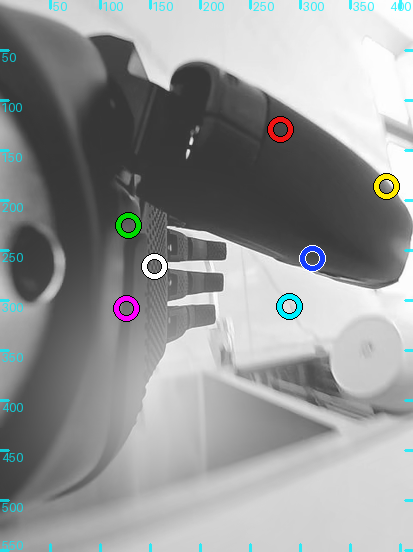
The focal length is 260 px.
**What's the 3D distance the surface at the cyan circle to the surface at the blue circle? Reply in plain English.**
Measured point to point, the surface at the cyan circle and the surface at the blue circle are 778 millimeters apart.

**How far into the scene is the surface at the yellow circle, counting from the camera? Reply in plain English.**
In camera coordinates, the surface at the yellow circle has a depth of 82 millimeters.

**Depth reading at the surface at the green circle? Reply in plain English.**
The z-distance from the camera to the surface at the green circle is 64 millimeters.

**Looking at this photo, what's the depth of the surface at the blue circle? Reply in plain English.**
The depth of the surface at the blue circle is 83 millimeters.

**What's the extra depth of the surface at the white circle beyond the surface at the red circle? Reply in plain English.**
Depth-wise, the surface at the white circle exceeds the surface at the red circle by 24 millimeters.

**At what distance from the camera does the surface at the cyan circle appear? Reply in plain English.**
The surface at the cyan circle is at a depth of 823 millimeters.

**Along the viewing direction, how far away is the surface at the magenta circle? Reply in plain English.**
Measured from the camera, the surface at the magenta circle is 65 millimeters away.

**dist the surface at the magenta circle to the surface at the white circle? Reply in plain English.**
The distance separating the surface at the magenta circle and the surface at the white circle is roughly 26 millimeters.

